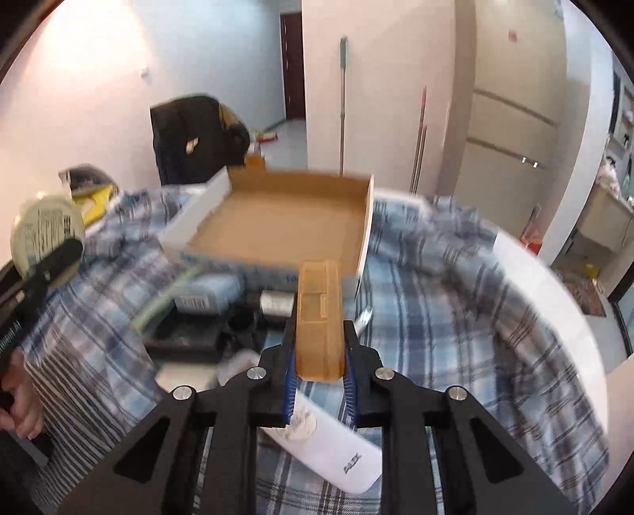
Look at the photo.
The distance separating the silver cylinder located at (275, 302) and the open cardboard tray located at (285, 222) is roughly 14.2 cm.
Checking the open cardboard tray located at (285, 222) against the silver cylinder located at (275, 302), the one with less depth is the silver cylinder.
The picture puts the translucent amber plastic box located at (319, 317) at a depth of 10.3 cm.
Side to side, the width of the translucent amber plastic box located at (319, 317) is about 2.0 cm.
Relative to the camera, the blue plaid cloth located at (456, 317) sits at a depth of 21.9 cm.
